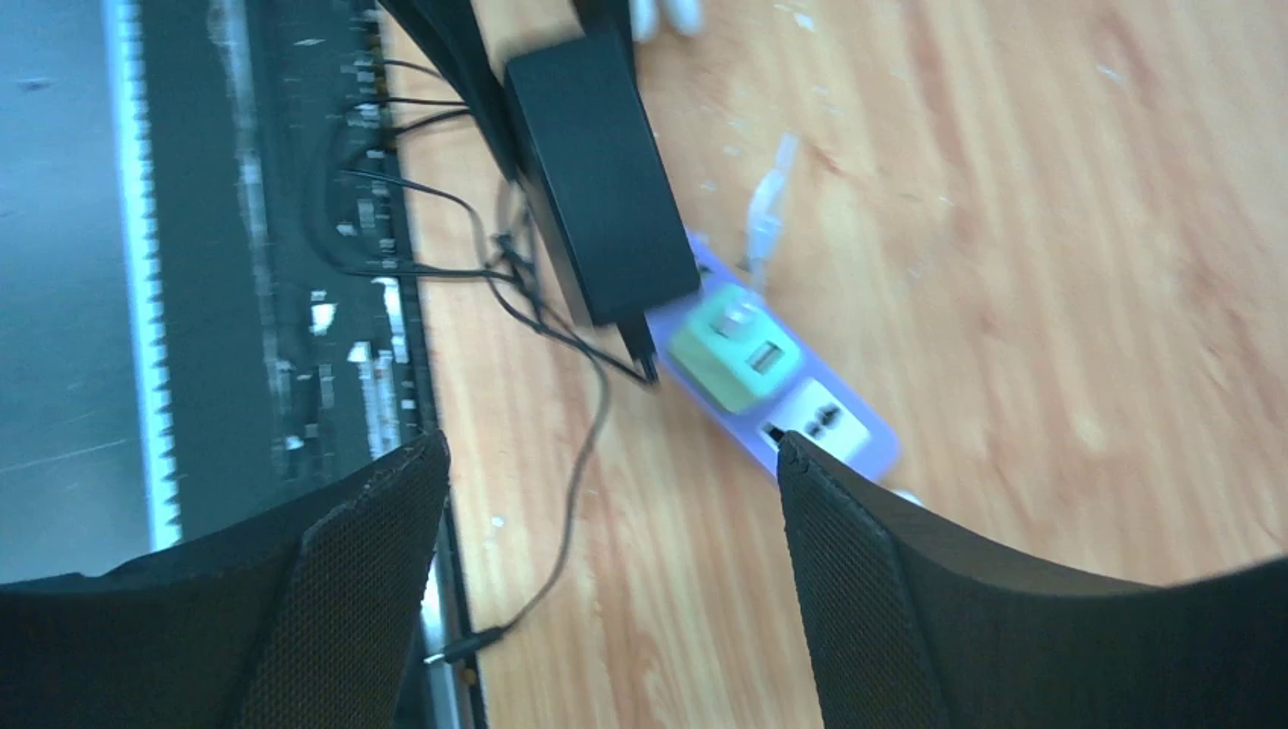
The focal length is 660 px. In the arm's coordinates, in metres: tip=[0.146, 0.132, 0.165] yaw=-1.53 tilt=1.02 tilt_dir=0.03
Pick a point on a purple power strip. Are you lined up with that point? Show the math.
Purple power strip: pixel (874, 456)
Spot straight below the gripper: (623, 454)
Offset right in the picture ~ 0.104 m
Offset up in the picture ~ -0.002 m
Picture right, in the arm's axes = (cos(yaw), sin(yaw)) = (cos(-1.53), sin(-1.53)) = (0.041, -0.999)
Picture up, in the arm's axes = (-sin(yaw), cos(yaw)) = (0.999, 0.041)
Move = offset right * picture right + offset up * picture up = 0.104 * (0.041, -0.999) + (-0.002) * (0.999, 0.041) = (0.002, -0.104) m
Goal = tip + move = (0.146, 0.132) + (0.002, -0.104) = (0.148, 0.028) m
Length of the move = sqrt(0.002**2 + (-0.104)**2) = 0.104 m
Lined up (within 0.02 m)? 0.104 >= 0.02, so no
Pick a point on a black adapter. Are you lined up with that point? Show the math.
Black adapter: pixel (593, 175)
Spot straight below the gripper: (623, 454)
Offset right in the picture ~ -0.004 m
Offset up in the picture ~ 0.063 m
Picture right, in the arm's axes = (cos(yaw), sin(yaw)) = (cos(-1.53), sin(-1.53)) = (0.041, -0.999)
Picture up, in the arm's axes = (-sin(yaw), cos(yaw)) = (0.999, 0.041)
Move = offset right * picture right + offset up * picture up = -0.004 * (0.041, -0.999) + 0.063 * (0.999, 0.041) = (0.063, 0.007) m
Goal = tip + move = (0.146, 0.132) + (0.063, 0.007) = (0.209, 0.139) m
Length of the move = sqrt(0.063**2 + 0.007**2) = 0.063 m
Lined up (within 0.02 m)? 0.063 >= 0.02, so no
